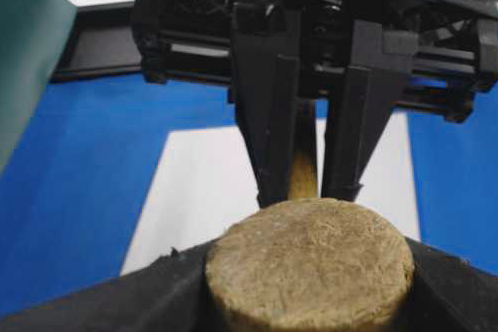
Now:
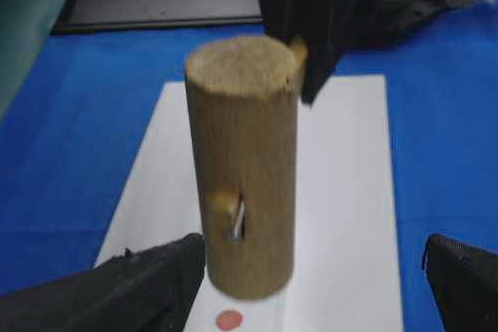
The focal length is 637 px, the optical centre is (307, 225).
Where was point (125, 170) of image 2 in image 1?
[129, 234]
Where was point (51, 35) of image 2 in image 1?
[50, 82]
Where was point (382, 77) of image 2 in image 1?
[404, 115]
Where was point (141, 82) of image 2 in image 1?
[145, 131]
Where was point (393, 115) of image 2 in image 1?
[420, 157]
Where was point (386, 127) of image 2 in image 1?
[413, 172]
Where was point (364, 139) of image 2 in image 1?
[389, 187]
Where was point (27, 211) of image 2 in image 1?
[24, 286]
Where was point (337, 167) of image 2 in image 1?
hidden
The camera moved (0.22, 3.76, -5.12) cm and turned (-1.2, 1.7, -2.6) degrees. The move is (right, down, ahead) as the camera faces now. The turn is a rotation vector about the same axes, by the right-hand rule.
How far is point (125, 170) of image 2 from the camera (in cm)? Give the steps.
Same point in image 1: (129, 234)
Lens distortion: small
With the camera's turn undone = (129, 234) rotated by (1.2, -1.7, 2.6) degrees = (109, 212)
Shift in y = 212 − 170 = 42 px
Pixels from centre = 212 − 225 = -13 px
Depth = (focal length × move down − pixels from centre × move ahead) / shift = (637 × 3.76 − (-13) × (-5.12)) / 42 = (2395.12 − 66.56) / 42 = 2328.56 / 42 = 55.4 cm
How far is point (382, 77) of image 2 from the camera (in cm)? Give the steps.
Same point in image 1: (404, 115)
Lens distortion: small
With the camera's turn undone = (404, 115) rotated by (1.2, -1.7, 2.6) degrees = (390, 106)
Shift in y = 106 − 77 = 29 px
Pixels from centre = 106 − 225 = -119 px
Depth = (focal length × move down − pixels from centre × move ahead) / shift = (637 × 3.76 − (-119) × (-5.12)) / 29 = (2395.12 − 609.28) / 29 = 1785.84 / 29 = 61.6 cm
